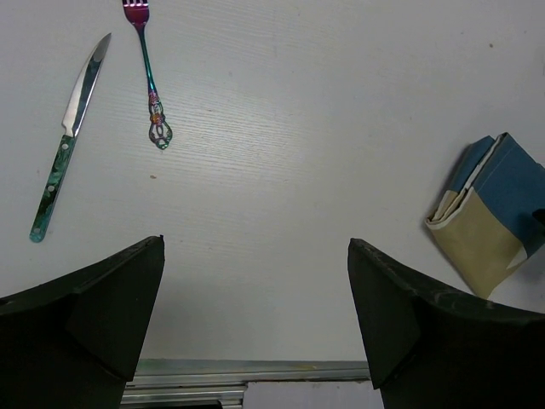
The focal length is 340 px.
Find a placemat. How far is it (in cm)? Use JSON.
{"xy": [490, 213], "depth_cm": 47.1}
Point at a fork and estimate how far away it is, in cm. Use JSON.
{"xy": [152, 85], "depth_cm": 37.5}
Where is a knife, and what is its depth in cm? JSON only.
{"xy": [66, 141], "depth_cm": 35.2}
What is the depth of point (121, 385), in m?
0.109
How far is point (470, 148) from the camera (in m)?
0.478
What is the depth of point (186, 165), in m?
0.387
